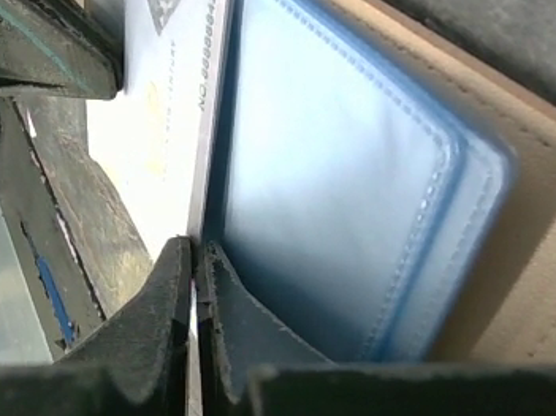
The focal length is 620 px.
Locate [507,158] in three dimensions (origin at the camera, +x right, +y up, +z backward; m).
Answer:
(0.026, 0.006, -0.073)

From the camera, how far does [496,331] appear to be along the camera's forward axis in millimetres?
85

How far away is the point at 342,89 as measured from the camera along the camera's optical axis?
9.4 cm

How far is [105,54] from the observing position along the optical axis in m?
0.16

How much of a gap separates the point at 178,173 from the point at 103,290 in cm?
12.4

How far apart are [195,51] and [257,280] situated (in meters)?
0.05

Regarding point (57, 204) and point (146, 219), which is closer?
point (146, 219)

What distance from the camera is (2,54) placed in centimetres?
16.5

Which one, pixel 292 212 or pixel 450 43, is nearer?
pixel 450 43

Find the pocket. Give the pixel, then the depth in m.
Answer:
(331, 146), 0.099 m

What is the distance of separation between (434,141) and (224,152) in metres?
0.06

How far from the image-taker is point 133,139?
17.2 centimetres

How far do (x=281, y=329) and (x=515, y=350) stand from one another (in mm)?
31

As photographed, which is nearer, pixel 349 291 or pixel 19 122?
pixel 349 291

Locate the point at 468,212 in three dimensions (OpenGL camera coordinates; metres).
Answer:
(0.023, 0.000, -0.078)

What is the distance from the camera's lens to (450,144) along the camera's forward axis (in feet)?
0.26

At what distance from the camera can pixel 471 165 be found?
7.6 centimetres

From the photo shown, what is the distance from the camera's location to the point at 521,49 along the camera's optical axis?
77 mm
